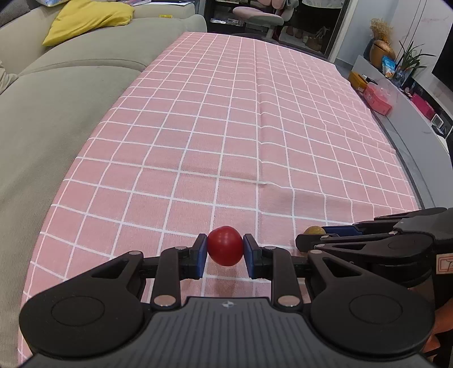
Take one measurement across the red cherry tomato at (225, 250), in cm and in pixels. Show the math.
True size: about 2.8 cm
Endpoints: (225, 226), (225, 266)
Size in the image = 266 - 226 = 40 px
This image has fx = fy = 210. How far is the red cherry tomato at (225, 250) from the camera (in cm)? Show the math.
Depth = focal length * true size / size in the image = 210 * 2.8 / 40 = 14.7 cm
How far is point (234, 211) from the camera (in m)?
0.23
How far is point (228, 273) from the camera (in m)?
0.19
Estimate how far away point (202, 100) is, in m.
0.35
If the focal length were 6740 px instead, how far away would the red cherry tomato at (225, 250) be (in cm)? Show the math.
Depth = focal length * true size / size in the image = 6740 * 2.8 / 40 = 471.8 cm
